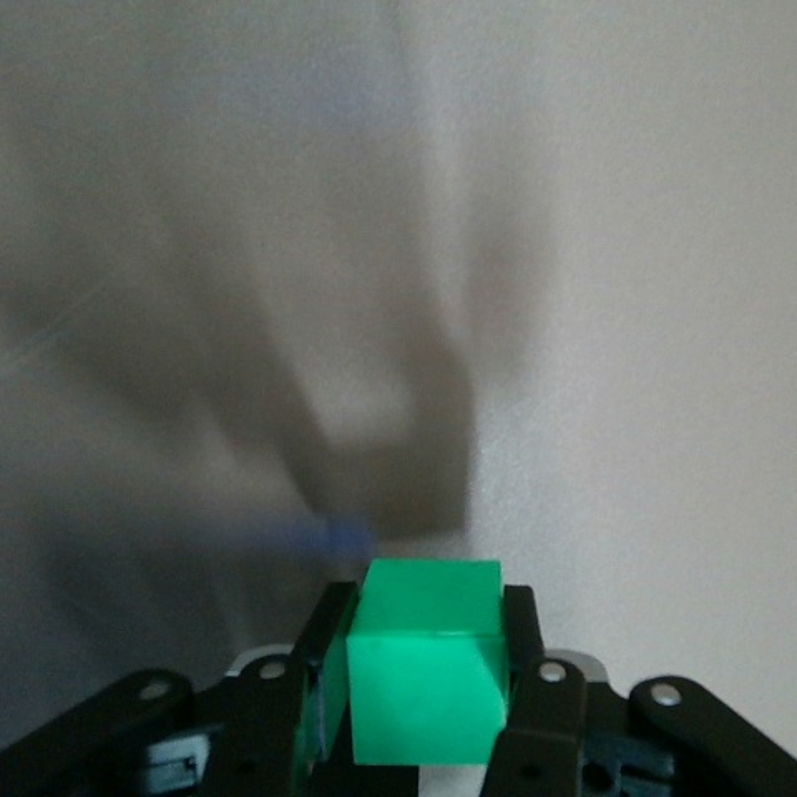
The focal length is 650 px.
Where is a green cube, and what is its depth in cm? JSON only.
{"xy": [425, 640], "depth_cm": 13.9}
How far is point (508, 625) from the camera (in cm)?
13.9
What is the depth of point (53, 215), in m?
0.153
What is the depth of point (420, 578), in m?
0.159
